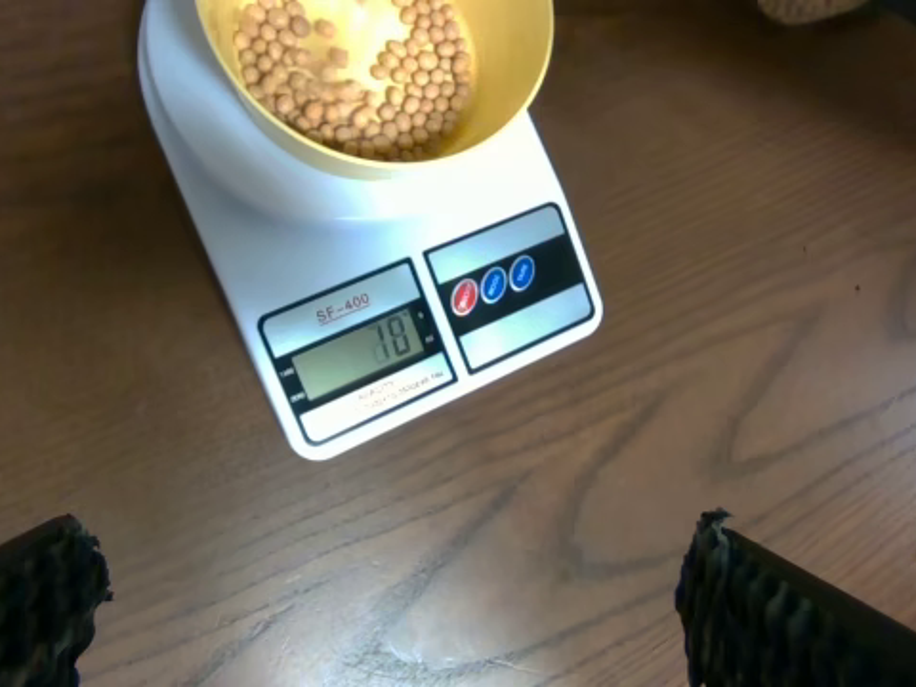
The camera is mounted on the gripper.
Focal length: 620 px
The horizontal and vertical correction to target the pale yellow bowl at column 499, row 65 is 39mm right and 64mm up.
Along the gripper's pointing direction, the white kitchen scale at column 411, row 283 lies ahead of the fingertips by 169mm.
To be in line with the white kitchen scale, the fingertips should slide 6mm right.
The distance between the camera and the display comes out to 249mm.
To line the gripper up with the display, it needs to move 14mm left.
Along the gripper's pointing direction, the pale yellow bowl lies ahead of the fingertips by 185mm.
